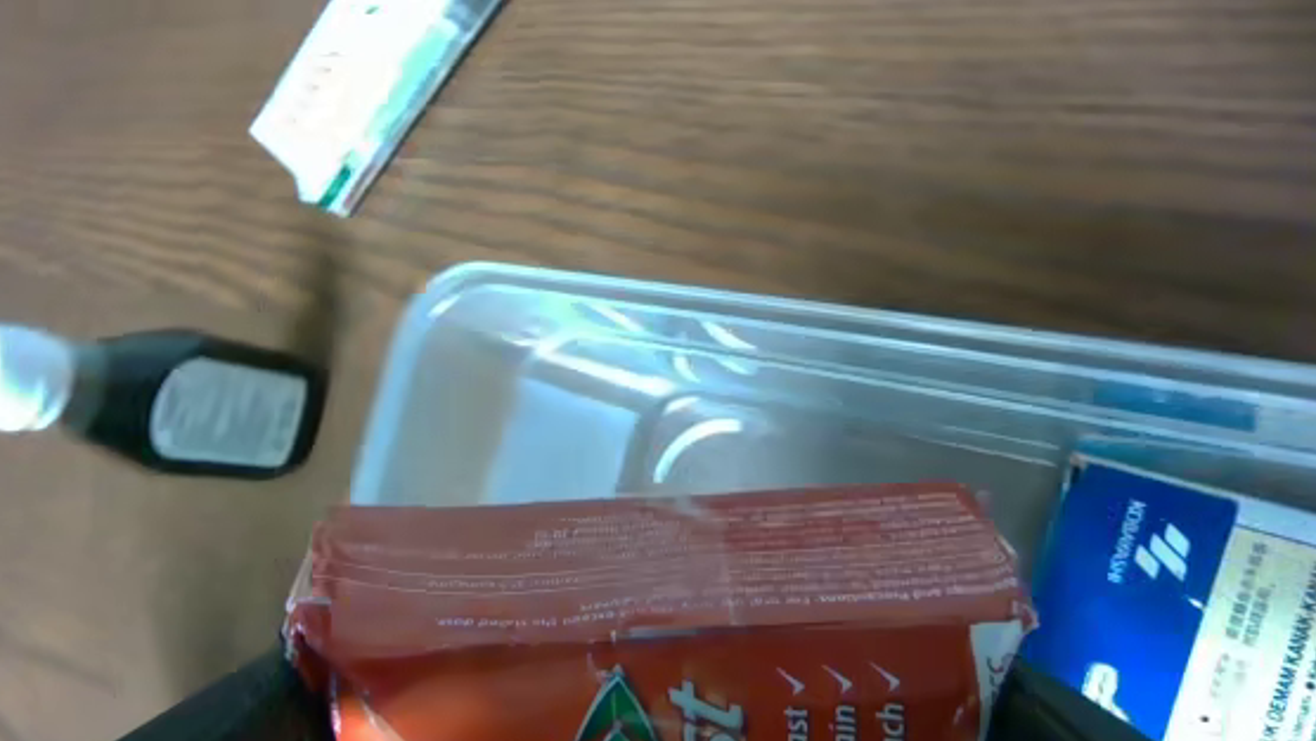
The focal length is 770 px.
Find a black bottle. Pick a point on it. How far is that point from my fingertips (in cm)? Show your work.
Where the fingertips would meet: pixel (644, 695), depth ~ 9.5 cm
Black bottle: pixel (197, 403), depth ~ 26.7 cm
Ahead = object depth - fingertip depth = 26.7 - 9.5 = 17.2 cm
Right of the fingertips ~ -15.7 cm
Down from the fingertips ~ -3.8 cm
Distance = sqrt(ahead**2 + right**2 + down**2) = sqrt(17.2**2 + (-15.7)**2 + (-3.8)**2) = 23.6 cm
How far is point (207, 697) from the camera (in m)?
0.073
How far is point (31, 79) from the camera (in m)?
0.485
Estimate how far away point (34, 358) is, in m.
0.225
